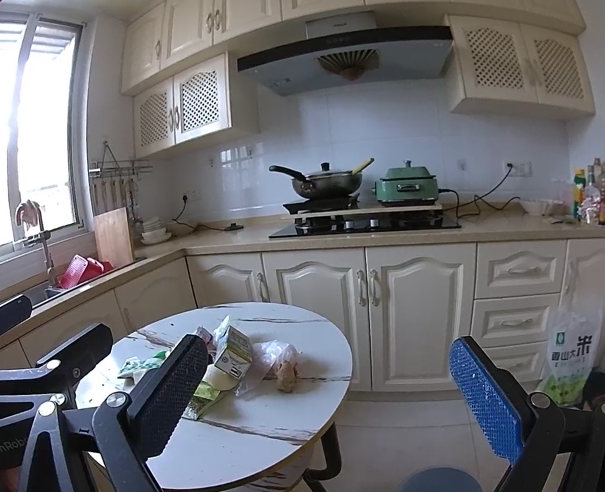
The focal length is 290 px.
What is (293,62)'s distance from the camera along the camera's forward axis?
1.051m

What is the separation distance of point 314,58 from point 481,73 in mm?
724

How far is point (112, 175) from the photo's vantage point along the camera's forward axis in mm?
1365

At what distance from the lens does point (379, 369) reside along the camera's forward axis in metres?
1.094

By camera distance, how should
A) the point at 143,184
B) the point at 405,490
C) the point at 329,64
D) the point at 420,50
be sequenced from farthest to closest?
the point at 143,184, the point at 329,64, the point at 420,50, the point at 405,490

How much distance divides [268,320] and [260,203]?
1.134 metres

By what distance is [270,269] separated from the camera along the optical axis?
1125 millimetres

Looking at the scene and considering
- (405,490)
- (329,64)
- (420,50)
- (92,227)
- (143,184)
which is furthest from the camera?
(143,184)

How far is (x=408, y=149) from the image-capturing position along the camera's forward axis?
1.367 meters

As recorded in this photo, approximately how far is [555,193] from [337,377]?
1.608 m

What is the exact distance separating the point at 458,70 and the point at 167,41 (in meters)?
1.483

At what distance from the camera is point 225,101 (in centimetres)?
128.4

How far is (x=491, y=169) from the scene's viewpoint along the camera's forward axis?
124.2cm

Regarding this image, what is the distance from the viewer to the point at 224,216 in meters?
1.772

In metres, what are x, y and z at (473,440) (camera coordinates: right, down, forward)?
(0.655, 0.764, 0.790)

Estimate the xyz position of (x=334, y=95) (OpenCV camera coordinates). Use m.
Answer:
(0.160, -0.819, 1.416)

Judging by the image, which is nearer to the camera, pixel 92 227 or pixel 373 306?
pixel 373 306

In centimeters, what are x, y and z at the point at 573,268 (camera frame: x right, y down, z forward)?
(103.2, 7.6, 73.6)

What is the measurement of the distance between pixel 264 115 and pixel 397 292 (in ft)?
4.031

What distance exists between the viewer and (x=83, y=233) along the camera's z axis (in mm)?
1243

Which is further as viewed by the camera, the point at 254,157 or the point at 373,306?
the point at 254,157

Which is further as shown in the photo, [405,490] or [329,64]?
[329,64]

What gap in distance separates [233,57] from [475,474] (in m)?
2.138
